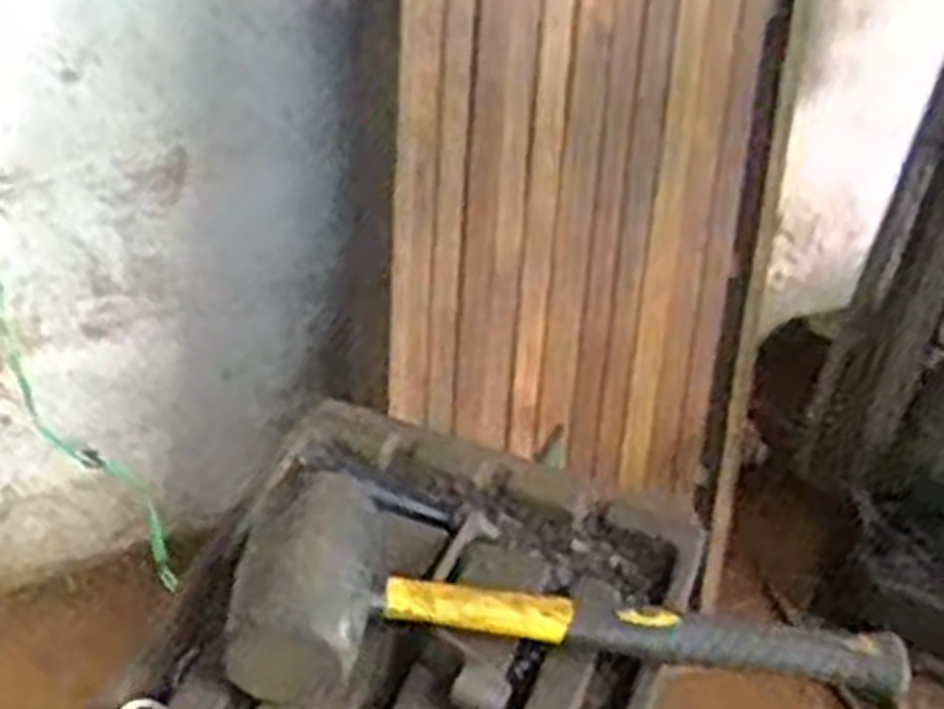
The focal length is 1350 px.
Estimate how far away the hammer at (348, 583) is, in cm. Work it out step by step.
Opposite edges: (223, 638), (899, 638)
Physical size across the view ≈ 36.1 cm
Size in the image = 899 − 223 = 676 px
Depth = focal length × physical size ÷ size in the image = 1350 × 36.1 ÷ 676 = 72.1 cm
